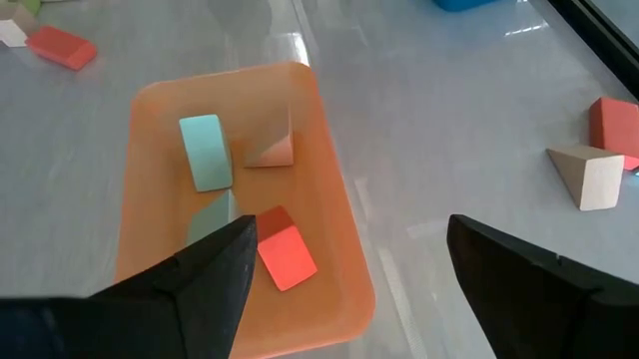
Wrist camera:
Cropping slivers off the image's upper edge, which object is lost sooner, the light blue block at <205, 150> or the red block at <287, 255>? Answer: The light blue block.
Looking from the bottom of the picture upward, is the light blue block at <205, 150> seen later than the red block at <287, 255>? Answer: Yes.
